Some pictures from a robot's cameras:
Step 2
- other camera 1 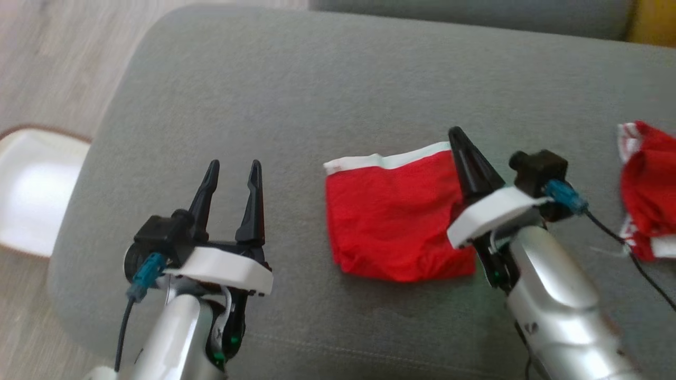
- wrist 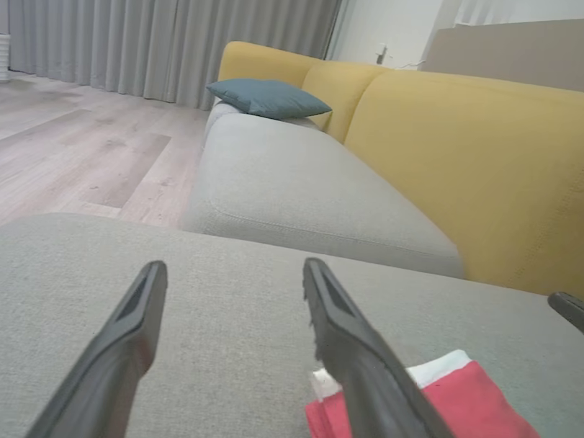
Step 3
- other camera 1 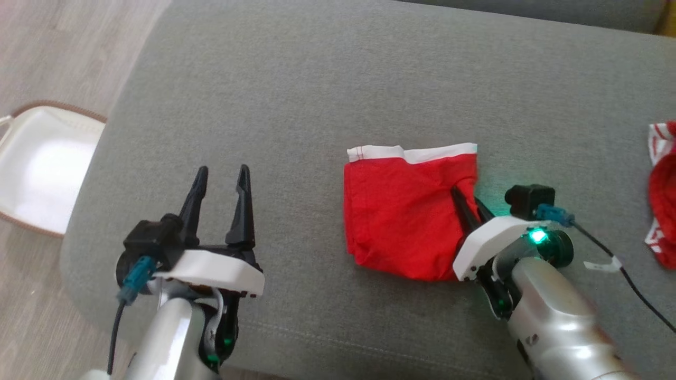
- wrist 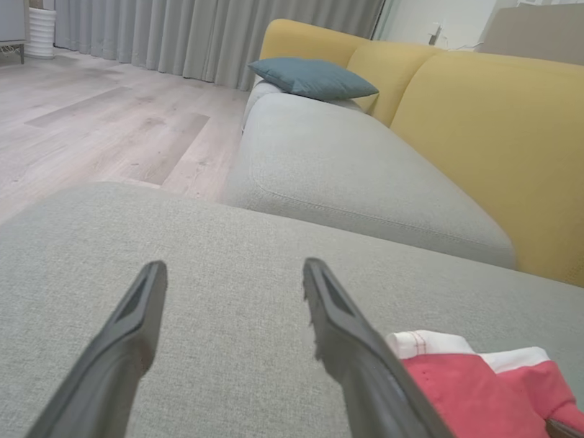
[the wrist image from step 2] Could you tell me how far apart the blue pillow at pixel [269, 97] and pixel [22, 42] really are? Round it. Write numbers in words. three hundred three centimetres
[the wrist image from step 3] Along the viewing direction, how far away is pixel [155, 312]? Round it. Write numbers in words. eight centimetres
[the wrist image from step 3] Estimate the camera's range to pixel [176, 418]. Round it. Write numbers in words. nineteen centimetres
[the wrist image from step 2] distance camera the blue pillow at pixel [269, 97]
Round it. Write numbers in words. one hundred sixty-eight centimetres
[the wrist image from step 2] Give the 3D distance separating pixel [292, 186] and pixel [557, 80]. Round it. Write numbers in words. eighty-eight centimetres
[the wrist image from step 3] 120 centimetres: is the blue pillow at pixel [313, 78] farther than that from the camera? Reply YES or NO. YES
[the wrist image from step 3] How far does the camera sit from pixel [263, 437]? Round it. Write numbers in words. twenty centimetres
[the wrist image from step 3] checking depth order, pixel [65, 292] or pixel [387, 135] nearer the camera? pixel [65, 292]
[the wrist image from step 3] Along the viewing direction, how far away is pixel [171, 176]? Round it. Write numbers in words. one hundred thirty-four centimetres
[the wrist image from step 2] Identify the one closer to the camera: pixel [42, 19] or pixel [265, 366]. pixel [265, 366]
